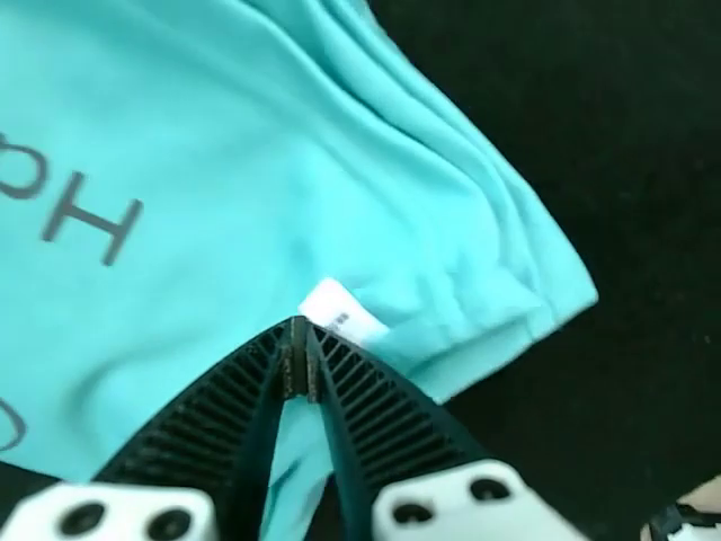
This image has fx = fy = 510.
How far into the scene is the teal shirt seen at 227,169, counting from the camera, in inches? 6.1 inches.
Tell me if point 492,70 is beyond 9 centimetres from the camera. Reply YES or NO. YES.
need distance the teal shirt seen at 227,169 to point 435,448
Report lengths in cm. 10.5 centimetres.
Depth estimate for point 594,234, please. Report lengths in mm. 166 millimetres.
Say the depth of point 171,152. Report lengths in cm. 15.5 centimetres.
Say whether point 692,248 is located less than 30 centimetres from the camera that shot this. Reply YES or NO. YES.
